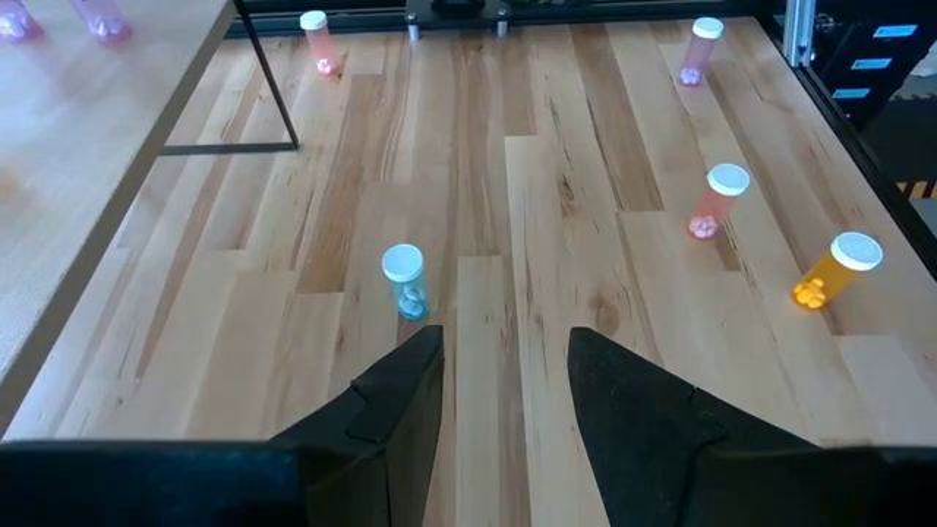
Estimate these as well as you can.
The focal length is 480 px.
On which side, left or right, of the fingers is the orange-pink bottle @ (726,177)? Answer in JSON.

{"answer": "right"}

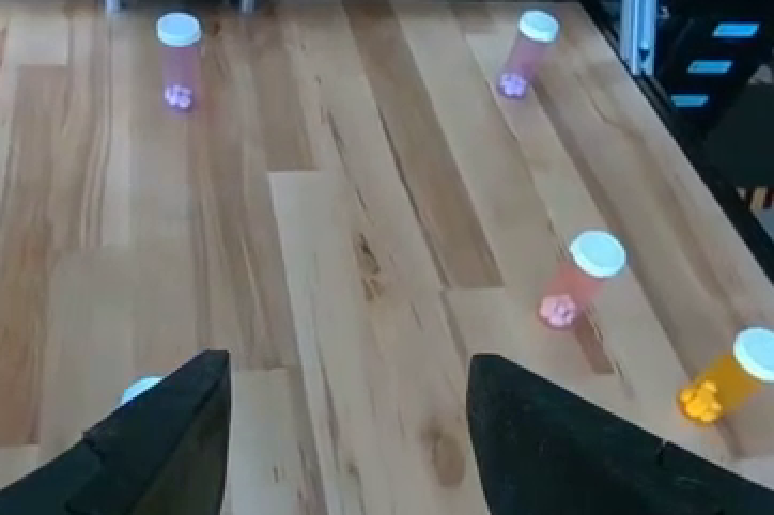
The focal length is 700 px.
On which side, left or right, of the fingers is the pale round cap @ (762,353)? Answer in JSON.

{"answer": "right"}

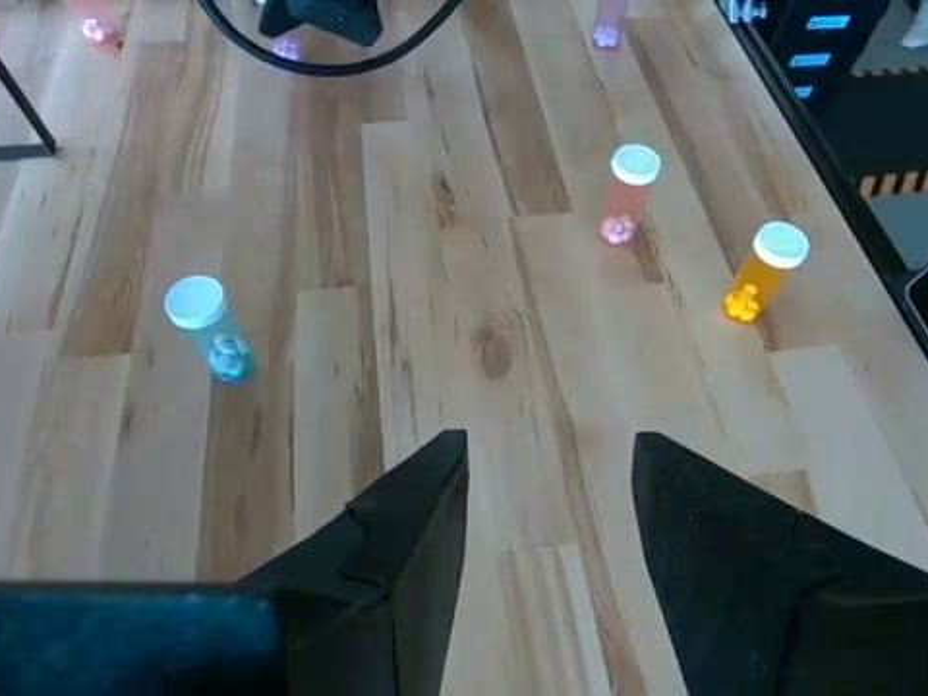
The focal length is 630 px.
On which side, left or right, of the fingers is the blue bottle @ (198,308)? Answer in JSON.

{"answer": "left"}

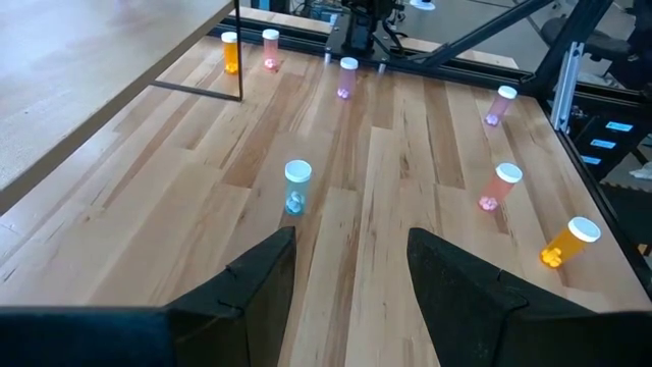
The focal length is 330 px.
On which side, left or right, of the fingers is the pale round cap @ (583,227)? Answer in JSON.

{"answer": "right"}

